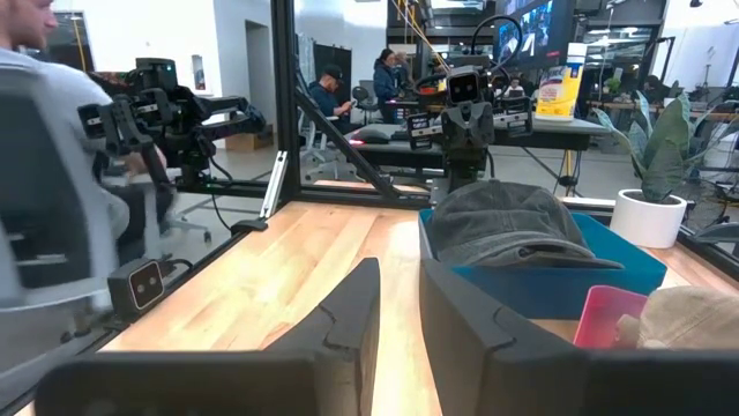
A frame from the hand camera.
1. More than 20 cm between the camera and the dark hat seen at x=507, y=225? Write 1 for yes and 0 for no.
1
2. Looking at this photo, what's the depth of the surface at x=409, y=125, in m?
Approx. 0.593 m.
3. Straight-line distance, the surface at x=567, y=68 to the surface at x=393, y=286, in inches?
Approx. 35.1 in.
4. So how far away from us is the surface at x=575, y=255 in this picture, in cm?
Approx. 38.6 cm.
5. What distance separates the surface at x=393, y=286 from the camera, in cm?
Approx. 49.5 cm.
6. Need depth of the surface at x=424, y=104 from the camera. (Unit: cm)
Approx. 58.3 cm.
